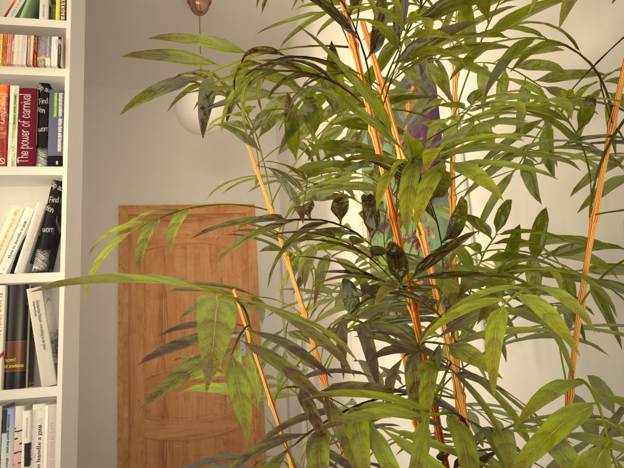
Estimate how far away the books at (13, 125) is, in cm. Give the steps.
Edge pixels: (14, 85), (11, 166)
Actual size ≈ 28.8 cm
Apparent size = √((14 − 11)² + (166 − 85)²) = 81 px
Focal length ≈ 540 px
Depth = focal length × actual size ÷ apparent size = 540 × 28.8 ÷ 81 = 192.0 cm
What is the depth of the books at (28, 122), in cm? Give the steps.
Edge pixels: (28, 88), (25, 166)
Actual size ≈ 27.8 cm
Apparent size = √((28 − 25)² + (166 − 88)²) = 78 px
Depth = focal length × actual size ÷ apparent size = 540 × 27.8 ÷ 78 = 192.5 cm
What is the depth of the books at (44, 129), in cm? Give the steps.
Edge pixels: (45, 83), (40, 166)
Actual size ≈ 29.8 cm
Apparent size = √((45 − 40)² + (166 − 83)²) = 83 px
Depth = focal length × actual size ÷ apparent size = 540 × 29.8 ÷ 83 = 193.9 cm
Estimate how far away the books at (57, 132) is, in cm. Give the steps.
Edge pixels: (56, 89), (54, 165)
Actual size ≈ 27.3 cm
Apparent size = √((56 − 54)² + (165 − 89)²) = 76 px
Depth = focal length × actual size ÷ apparent size = 540 × 27.3 ÷ 76 = 194.0 cm
